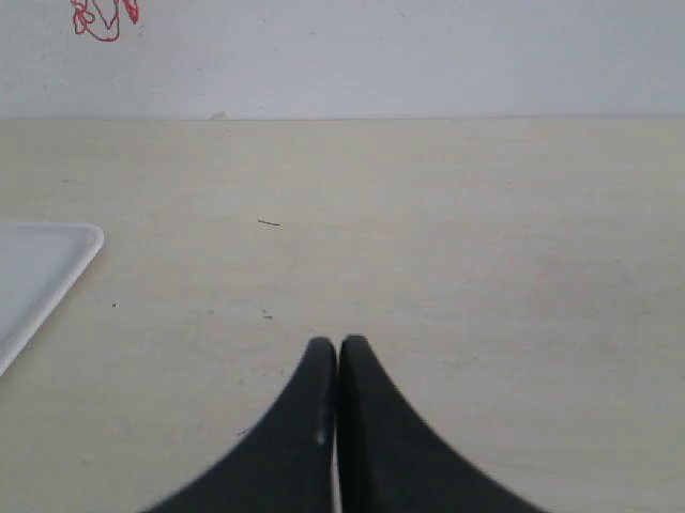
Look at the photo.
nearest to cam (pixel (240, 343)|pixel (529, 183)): pixel (240, 343)
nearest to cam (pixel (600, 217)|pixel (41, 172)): pixel (600, 217)
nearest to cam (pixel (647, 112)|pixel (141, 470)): pixel (141, 470)
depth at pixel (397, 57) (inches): 25.0
